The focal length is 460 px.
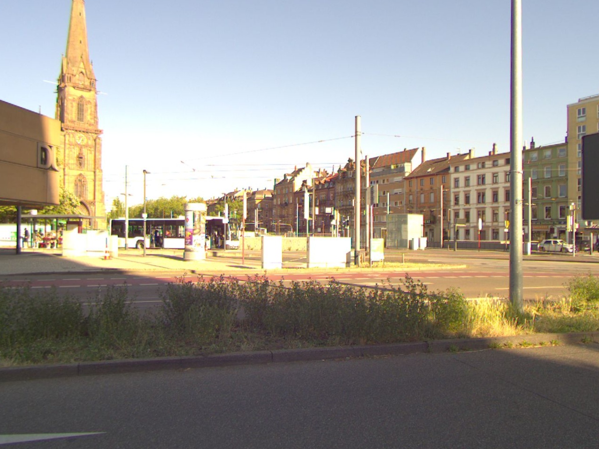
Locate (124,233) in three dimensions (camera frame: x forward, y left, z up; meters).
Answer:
(38.70, 15.03, -0.76)

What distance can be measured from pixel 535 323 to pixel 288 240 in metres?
41.9

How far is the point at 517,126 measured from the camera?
8.00m

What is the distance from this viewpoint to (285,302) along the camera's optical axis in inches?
267

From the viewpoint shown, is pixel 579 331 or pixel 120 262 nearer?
pixel 579 331

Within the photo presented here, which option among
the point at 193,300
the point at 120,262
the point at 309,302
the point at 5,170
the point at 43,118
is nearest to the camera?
the point at 309,302

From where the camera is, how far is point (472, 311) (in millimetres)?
6346

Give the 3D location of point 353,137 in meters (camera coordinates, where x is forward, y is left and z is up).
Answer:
(23.32, -2.64, 4.20)

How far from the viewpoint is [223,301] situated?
682 centimetres

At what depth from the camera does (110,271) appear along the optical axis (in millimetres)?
16413

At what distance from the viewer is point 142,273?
1567cm

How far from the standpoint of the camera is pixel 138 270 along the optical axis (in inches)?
659

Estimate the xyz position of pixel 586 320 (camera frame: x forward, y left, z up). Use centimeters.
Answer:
(706, -419, -135)

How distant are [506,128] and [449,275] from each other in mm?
9245

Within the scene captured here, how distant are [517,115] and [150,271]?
12.7 meters

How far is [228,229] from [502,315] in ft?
110

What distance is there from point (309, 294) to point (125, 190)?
35.8 m

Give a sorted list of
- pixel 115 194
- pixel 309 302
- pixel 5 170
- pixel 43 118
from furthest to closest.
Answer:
1. pixel 115 194
2. pixel 43 118
3. pixel 5 170
4. pixel 309 302

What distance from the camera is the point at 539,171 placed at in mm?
82420

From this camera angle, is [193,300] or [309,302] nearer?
[309,302]

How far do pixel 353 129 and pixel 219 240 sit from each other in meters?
21.0

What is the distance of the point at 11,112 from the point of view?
22574mm

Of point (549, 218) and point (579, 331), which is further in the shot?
point (549, 218)
